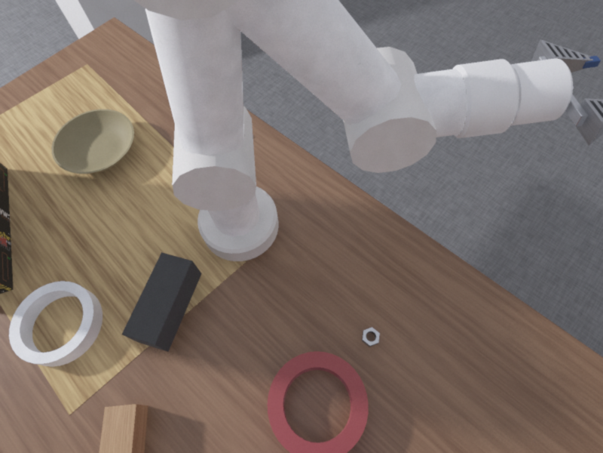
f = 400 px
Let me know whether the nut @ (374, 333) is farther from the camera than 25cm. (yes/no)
yes
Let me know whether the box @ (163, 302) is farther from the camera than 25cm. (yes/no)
yes
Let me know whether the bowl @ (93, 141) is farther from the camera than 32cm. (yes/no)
yes
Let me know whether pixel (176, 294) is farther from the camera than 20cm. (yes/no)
yes
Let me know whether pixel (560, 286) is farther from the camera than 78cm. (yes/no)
yes
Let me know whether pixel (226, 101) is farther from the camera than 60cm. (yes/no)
no
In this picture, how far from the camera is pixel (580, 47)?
169.8cm
